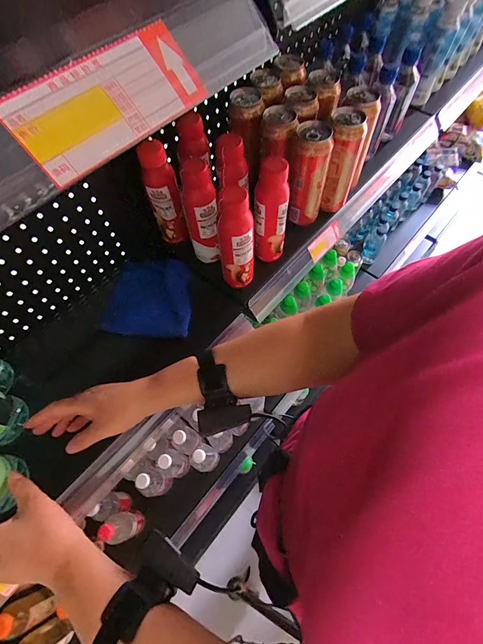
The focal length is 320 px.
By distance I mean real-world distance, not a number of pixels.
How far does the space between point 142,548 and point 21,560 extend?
2.377 ft

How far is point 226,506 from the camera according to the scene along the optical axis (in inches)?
41.38

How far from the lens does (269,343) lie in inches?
15.49

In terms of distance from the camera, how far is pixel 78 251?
19.77 inches

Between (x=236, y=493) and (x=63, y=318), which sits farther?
(x=236, y=493)

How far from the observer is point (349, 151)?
0.501 meters

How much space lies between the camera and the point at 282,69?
1.863 feet

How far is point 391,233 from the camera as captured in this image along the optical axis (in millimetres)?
1237

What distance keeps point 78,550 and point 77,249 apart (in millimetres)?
398

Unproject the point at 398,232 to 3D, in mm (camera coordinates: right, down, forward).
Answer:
(618, -351, 1252)

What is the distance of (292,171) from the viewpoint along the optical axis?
501mm

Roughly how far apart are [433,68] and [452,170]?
2.588 ft

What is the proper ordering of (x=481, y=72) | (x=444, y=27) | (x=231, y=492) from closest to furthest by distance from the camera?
(x=444, y=27), (x=481, y=72), (x=231, y=492)

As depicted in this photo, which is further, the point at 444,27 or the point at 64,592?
the point at 444,27

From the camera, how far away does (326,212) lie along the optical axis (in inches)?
23.06

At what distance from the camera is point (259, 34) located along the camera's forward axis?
19.3 centimetres

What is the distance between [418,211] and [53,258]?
1.295 meters

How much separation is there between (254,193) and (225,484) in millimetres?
957

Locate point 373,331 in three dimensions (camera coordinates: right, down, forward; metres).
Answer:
(0.127, 0.009, 0.307)

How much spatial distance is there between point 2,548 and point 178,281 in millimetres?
401

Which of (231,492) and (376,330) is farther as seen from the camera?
(231,492)

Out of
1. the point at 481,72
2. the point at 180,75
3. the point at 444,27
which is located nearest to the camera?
the point at 180,75

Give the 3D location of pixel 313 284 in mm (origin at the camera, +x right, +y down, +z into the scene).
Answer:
(228, -117, 1008)
